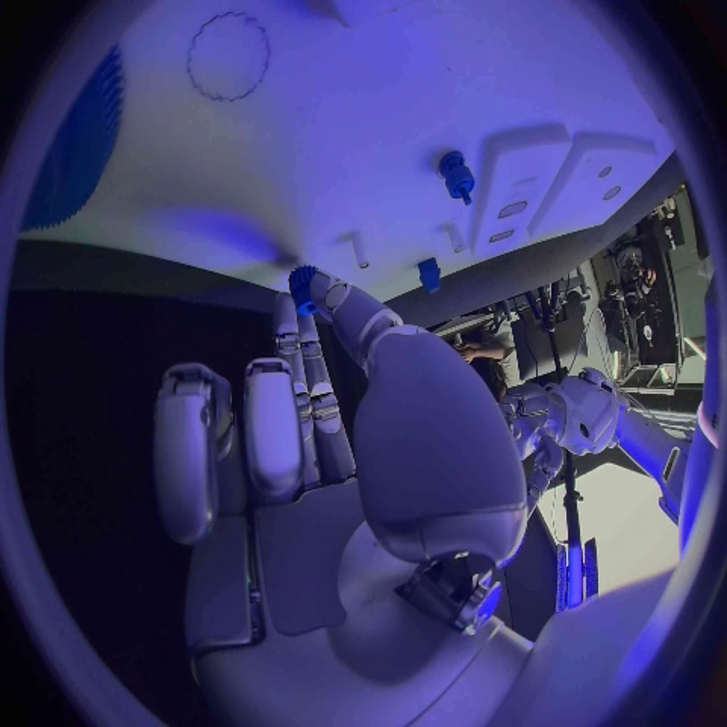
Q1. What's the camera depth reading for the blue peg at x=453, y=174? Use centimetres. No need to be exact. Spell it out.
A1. eight centimetres

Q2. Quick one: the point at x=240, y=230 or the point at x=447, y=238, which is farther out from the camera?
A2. the point at x=447, y=238

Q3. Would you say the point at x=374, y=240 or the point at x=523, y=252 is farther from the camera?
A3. the point at x=523, y=252

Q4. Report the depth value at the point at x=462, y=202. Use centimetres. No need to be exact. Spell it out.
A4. eleven centimetres

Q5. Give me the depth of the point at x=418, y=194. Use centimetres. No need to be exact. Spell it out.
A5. ten centimetres

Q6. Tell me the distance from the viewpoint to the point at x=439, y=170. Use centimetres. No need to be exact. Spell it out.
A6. eight centimetres

